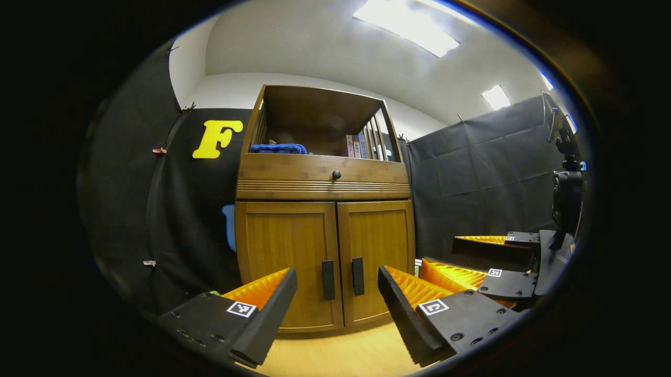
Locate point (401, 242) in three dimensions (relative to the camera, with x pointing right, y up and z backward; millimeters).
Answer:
(234, -206, -521)

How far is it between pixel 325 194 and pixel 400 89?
8.826 ft

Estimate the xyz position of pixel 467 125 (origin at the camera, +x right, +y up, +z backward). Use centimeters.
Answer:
(110.8, 61.2, -96.8)

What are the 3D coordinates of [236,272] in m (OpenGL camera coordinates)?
(-0.504, -0.485, -0.664)

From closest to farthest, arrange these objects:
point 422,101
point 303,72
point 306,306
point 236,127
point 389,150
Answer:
point 306,306, point 236,127, point 389,150, point 303,72, point 422,101

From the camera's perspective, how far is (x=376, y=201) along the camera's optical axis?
0.523 m

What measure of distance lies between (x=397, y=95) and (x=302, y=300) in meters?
3.053

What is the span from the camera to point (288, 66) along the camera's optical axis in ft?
5.568

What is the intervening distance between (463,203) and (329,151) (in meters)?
1.060

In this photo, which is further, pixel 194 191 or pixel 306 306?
pixel 194 191

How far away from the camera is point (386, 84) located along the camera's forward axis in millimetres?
2040

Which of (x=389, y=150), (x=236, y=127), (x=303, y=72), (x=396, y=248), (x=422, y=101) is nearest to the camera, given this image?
(x=396, y=248)

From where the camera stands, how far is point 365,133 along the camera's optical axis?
3.238ft

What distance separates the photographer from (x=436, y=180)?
4.010ft

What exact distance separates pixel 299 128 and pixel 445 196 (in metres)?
1.218

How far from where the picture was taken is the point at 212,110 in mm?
823

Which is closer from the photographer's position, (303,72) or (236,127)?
(236,127)

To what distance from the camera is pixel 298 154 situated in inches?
21.13

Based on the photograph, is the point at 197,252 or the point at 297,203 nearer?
the point at 297,203

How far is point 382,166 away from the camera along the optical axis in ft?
1.850

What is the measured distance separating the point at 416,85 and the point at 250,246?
2956 millimetres

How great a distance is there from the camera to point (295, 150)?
0.530 meters

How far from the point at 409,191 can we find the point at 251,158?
0.541 meters
